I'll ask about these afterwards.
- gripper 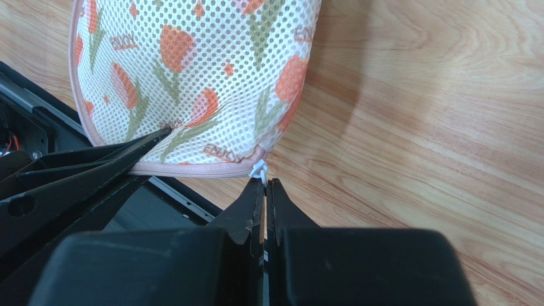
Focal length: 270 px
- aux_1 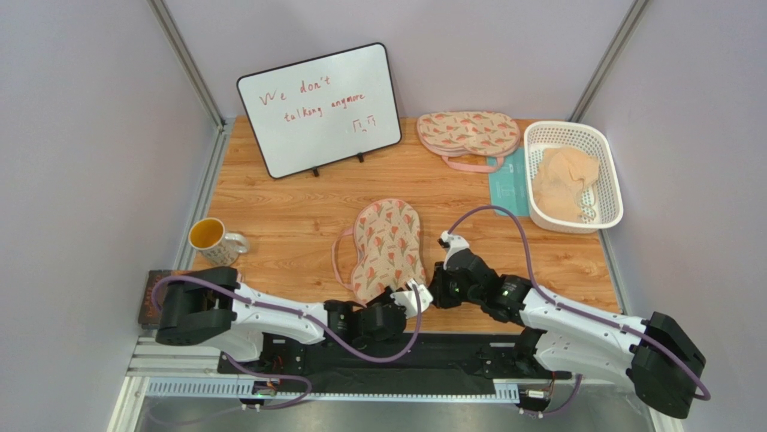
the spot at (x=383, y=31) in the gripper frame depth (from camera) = 0.15 metres
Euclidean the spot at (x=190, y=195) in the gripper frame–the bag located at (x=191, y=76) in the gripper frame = 0.13 metres
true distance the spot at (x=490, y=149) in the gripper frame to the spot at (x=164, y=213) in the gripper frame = 0.26 metres
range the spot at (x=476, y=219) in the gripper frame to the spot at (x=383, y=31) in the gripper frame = 0.12 metres
